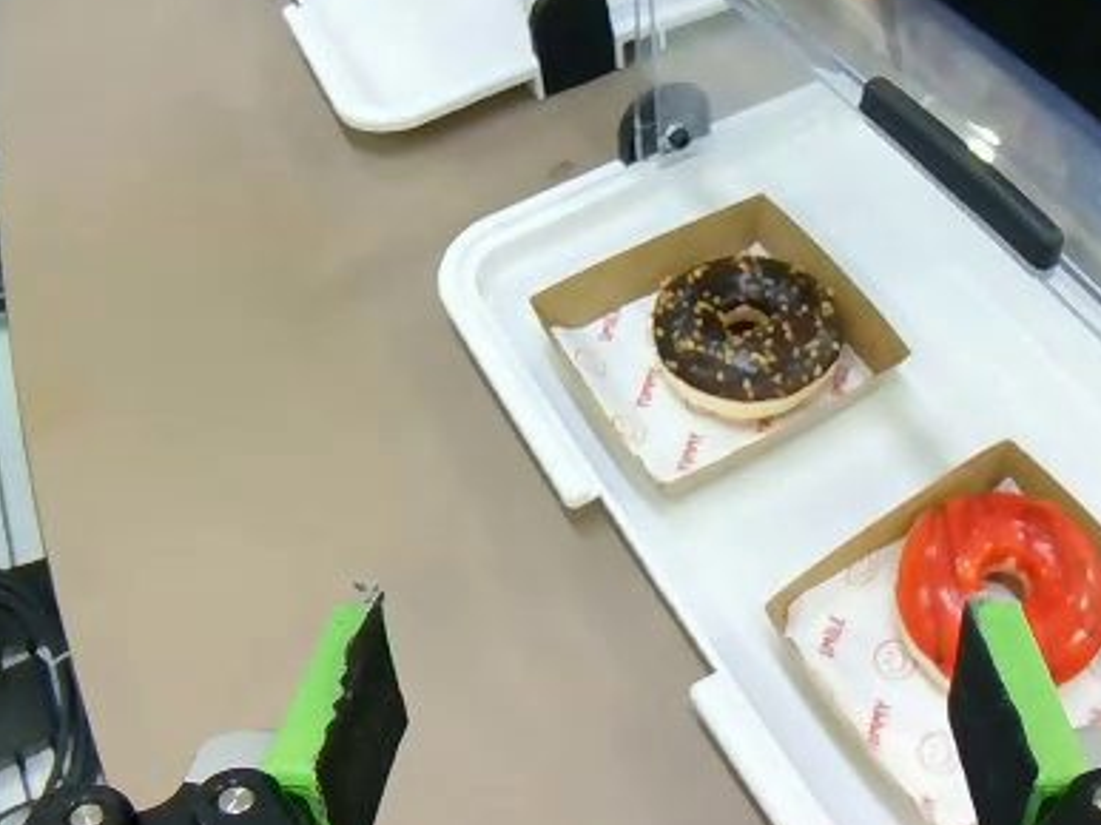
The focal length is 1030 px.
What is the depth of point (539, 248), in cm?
55.3
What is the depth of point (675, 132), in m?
0.553
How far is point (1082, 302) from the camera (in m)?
0.306
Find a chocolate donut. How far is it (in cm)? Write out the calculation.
Pixel: (743, 325)
Edge pixels: (662, 360), (835, 313)
Size in pixels = √((835 − 662)² + (360 − 313)²) = 179 px
True size ≈ 8.8 cm
Depth = focal length × true size ÷ size in pixels = 1030 × 8.8 ÷ 179 = 50.6 cm
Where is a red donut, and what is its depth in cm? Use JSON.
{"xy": [1022, 544], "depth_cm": 41.0}
